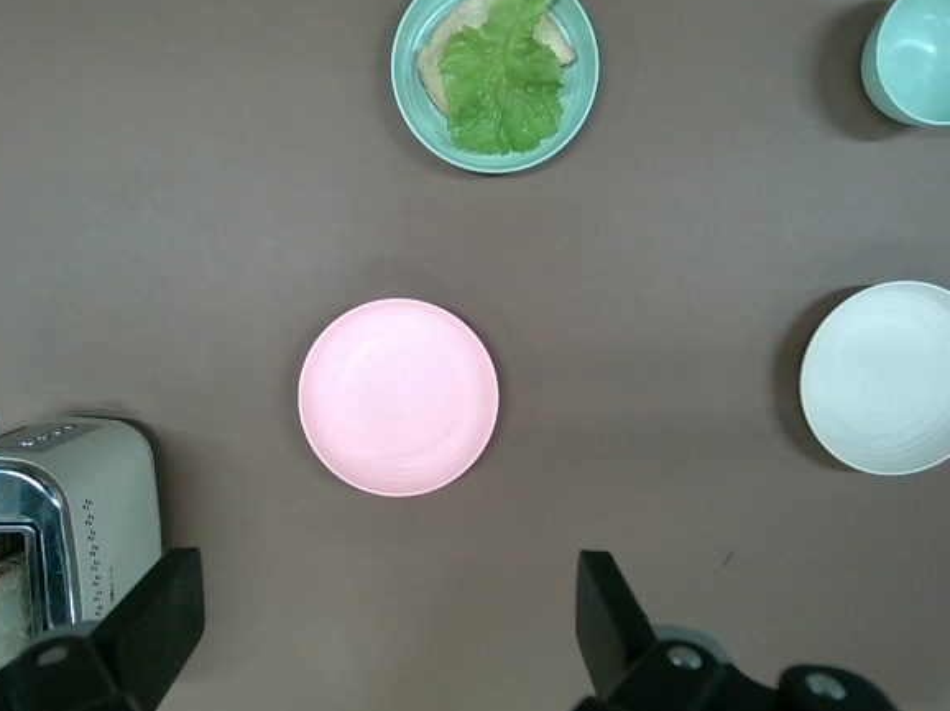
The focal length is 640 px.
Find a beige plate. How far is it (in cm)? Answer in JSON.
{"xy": [880, 378], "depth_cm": 63.9}
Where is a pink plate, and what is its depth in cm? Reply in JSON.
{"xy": [400, 396], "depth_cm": 65.0}
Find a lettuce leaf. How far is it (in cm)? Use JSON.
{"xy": [505, 71], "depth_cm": 59.7}
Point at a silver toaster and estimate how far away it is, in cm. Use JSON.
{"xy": [38, 514], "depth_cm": 48.7}
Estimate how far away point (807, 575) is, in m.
0.672
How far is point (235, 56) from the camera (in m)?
0.625
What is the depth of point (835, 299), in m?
0.646
